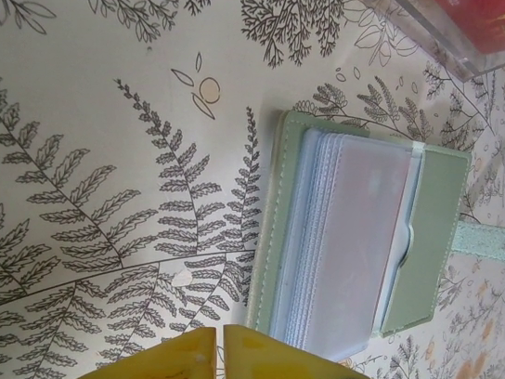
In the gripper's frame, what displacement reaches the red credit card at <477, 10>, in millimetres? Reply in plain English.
In the end effector's own frame, reaching the red credit card at <477, 10> takes a move of 112 mm to the right, 82 mm up and 109 mm forward.

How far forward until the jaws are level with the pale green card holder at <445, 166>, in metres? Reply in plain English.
To be level with the pale green card holder at <445, 166>, the gripper must still advance 0.111 m.

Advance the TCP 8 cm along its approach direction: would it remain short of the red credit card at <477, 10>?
Yes

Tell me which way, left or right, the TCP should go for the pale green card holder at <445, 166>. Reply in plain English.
Relative to my fingers, the pale green card holder at <445, 166> is on my right.

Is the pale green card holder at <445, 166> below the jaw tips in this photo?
No.

